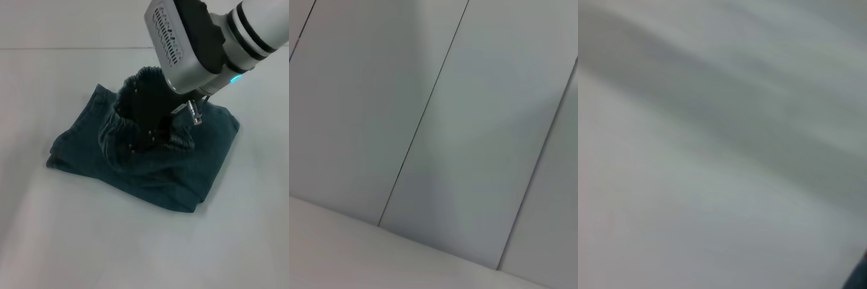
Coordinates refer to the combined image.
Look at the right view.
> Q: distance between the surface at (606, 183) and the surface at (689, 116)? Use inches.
approximately 3.1 in
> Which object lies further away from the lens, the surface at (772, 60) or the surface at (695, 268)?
the surface at (772, 60)
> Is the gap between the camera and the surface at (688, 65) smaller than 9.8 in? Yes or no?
no
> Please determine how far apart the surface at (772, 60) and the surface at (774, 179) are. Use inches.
approximately 4.5 in
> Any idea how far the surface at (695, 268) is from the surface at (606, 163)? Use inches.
approximately 3.6 in
